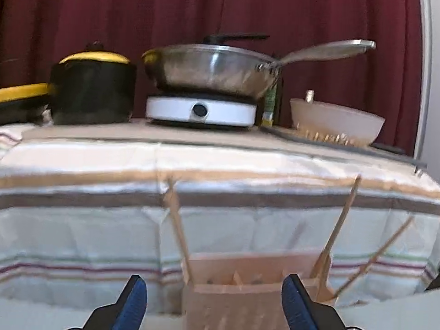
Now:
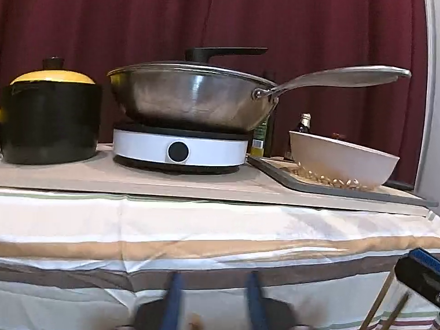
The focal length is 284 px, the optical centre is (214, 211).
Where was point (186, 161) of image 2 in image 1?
[205, 117]
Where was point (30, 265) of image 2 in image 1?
[81, 191]
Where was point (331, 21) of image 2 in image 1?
[332, 10]
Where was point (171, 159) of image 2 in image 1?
[194, 117]
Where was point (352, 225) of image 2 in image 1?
[340, 168]
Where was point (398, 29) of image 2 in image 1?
[393, 15]
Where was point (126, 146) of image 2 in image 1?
[158, 109]
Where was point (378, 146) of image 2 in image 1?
hidden
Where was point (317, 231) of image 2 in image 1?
[308, 170]
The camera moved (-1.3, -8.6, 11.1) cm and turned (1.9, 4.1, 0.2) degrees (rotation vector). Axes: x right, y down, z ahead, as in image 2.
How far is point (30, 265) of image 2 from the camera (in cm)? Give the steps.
Match in image 1: (81, 191)
Lens distortion: too large to triangulate
Depth by eye ≈ 29.8 cm
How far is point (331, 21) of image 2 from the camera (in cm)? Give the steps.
Match in image 1: (332, 10)
Lens distortion: too large to triangulate
Depth by eye ≈ 72.1 cm
